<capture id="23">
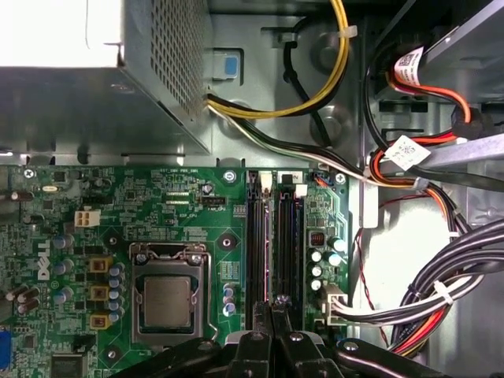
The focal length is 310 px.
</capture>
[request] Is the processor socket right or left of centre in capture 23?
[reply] left
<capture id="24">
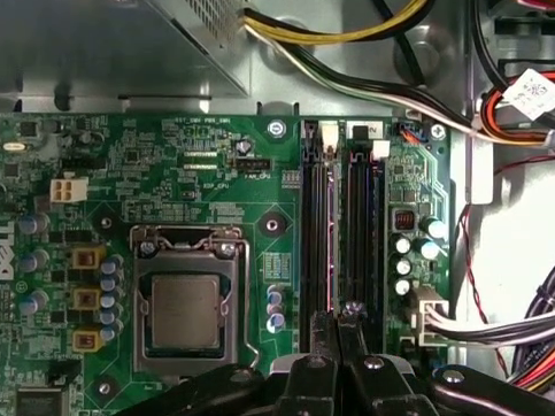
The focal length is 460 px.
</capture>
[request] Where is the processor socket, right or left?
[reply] left
